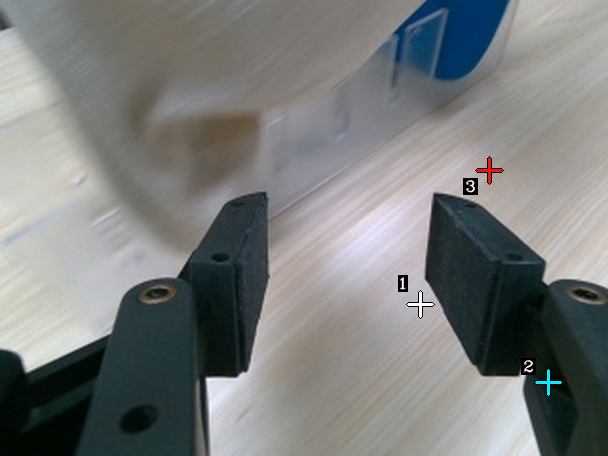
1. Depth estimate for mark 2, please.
2.8 in
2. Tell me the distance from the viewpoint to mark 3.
9.0 in
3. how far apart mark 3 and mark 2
7.1 in
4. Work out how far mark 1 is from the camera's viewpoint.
7.2 in
